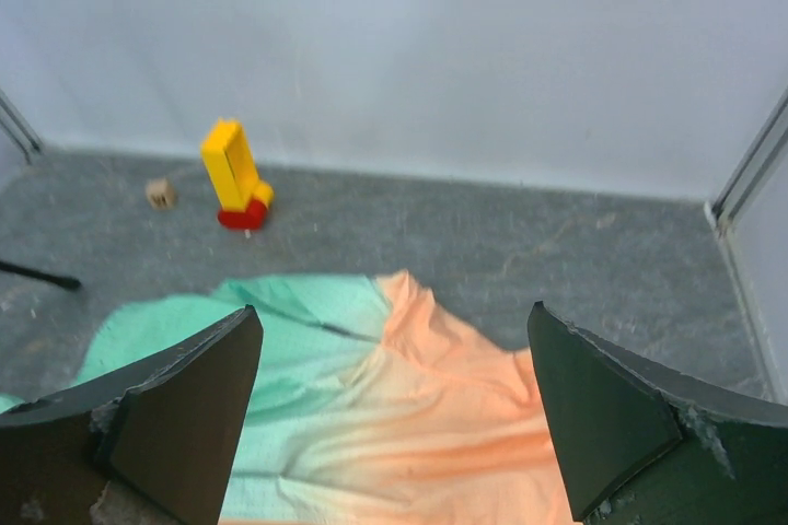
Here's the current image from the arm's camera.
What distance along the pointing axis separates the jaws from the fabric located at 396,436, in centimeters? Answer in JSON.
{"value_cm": 7.9}
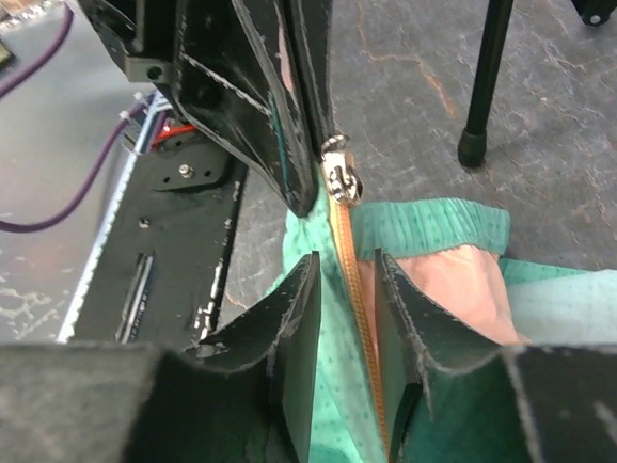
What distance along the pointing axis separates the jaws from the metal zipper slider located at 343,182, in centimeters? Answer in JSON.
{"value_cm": 1.9}
